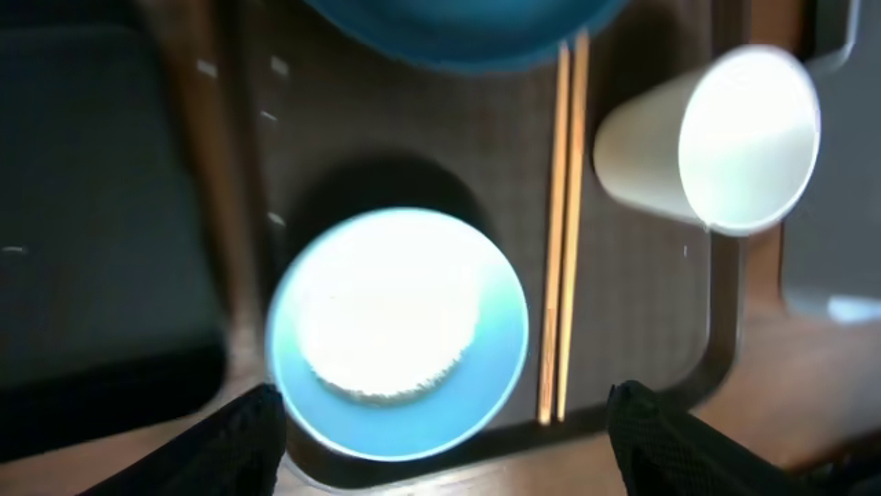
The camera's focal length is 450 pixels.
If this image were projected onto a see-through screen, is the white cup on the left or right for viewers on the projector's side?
right
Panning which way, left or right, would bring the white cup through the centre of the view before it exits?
right
